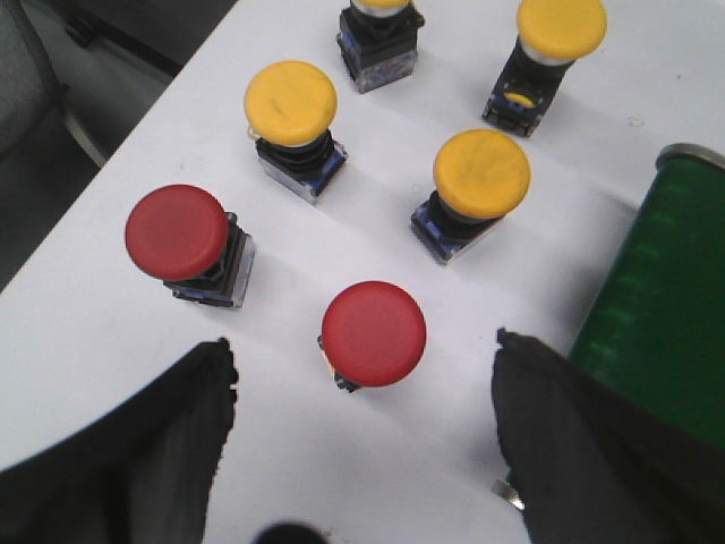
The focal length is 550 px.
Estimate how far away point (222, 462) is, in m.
0.259
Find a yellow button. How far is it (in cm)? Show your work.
Location: (482, 172)
Edge pixels: (434, 174), (529, 174)
Size in pixels = 529 - 434 = 95 px
Actual size ≈ 3.7 cm
Distance from the camera = focal length * actual size / size in pixels = 550 * 3.7 / 95 = 21.4 cm
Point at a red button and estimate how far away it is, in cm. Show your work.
Location: (177, 227)
Edge pixels: (126, 232), (228, 232)
Size in pixels = 228 - 126 = 102 px
Actual size ≈ 3.8 cm
Distance from the camera = focal length * actual size / size in pixels = 550 * 3.8 / 102 = 20.5 cm
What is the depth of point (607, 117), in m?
0.309
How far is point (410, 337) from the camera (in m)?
0.200
